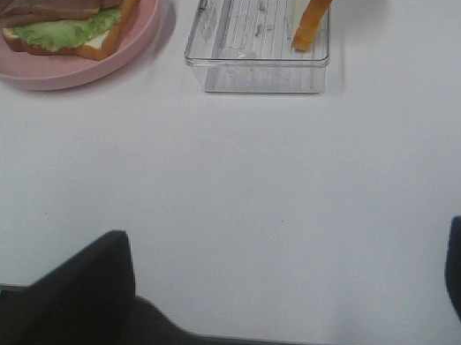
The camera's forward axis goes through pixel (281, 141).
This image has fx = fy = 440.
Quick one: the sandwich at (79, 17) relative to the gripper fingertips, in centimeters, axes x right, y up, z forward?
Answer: (-20.7, 15.7, 33.5)
